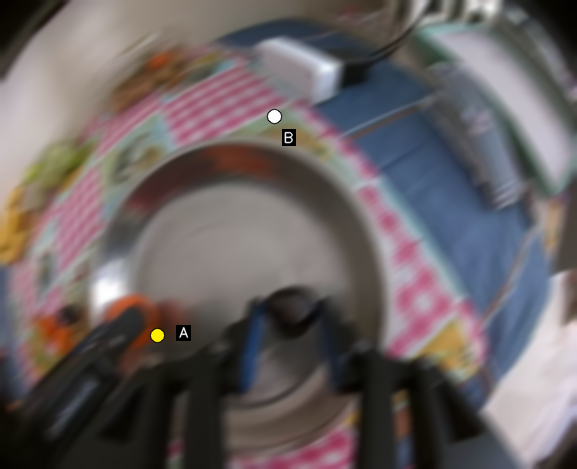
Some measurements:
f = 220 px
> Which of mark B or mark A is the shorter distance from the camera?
mark A
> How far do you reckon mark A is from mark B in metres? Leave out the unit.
0.233
